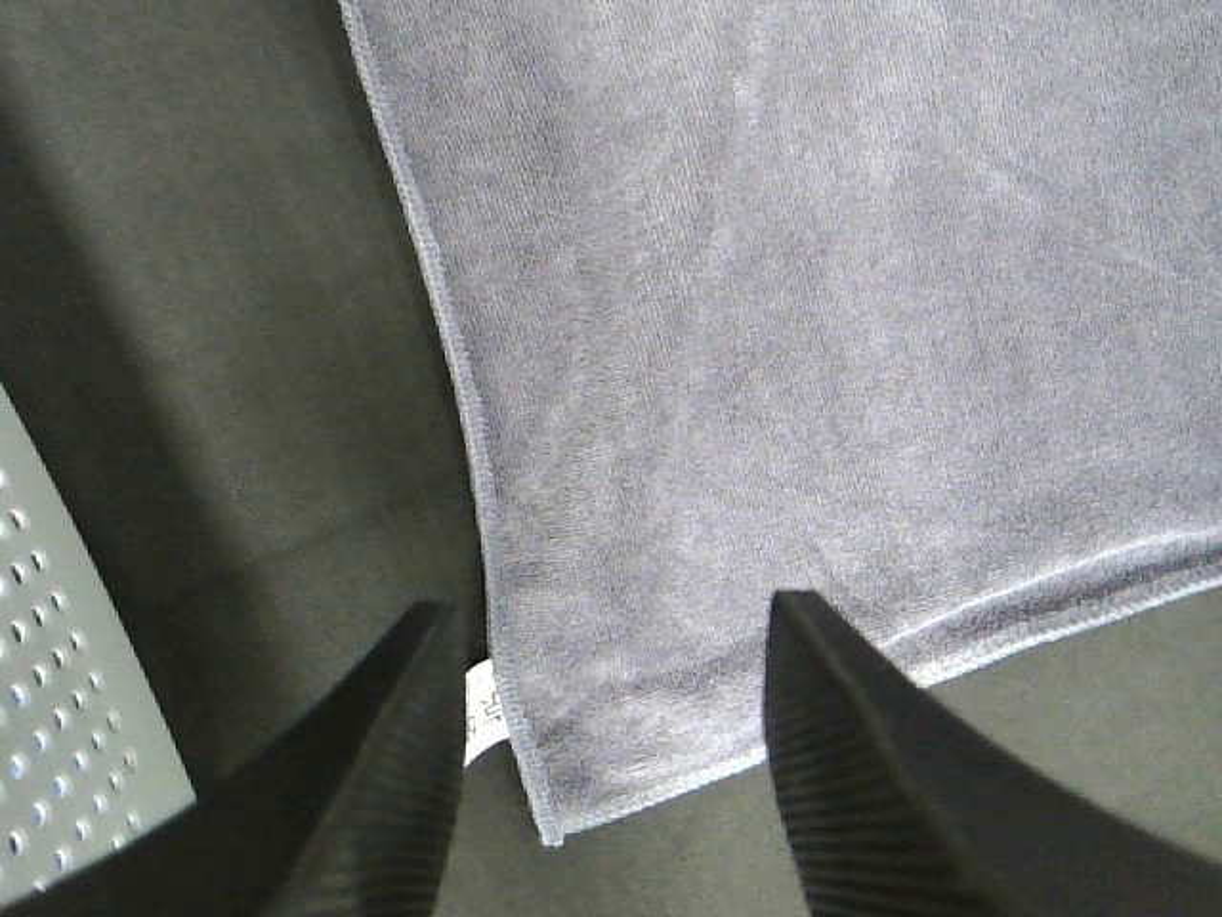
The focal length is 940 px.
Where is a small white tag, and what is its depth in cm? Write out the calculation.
Location: (485, 717)
Edge pixels: (485, 750), (487, 660)
Apparent size = √((487 − 485)² + (750 − 660)²) = 90 px
Real size ≈ 2.6 cm
Depth = focal length × real size / apparent size = 940 × 2.6 / 90 = 27.2 cm
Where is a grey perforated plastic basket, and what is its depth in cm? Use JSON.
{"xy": [90, 774], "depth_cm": 20.9}
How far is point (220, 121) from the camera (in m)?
0.242
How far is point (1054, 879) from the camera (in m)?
0.061
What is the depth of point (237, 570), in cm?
25.7
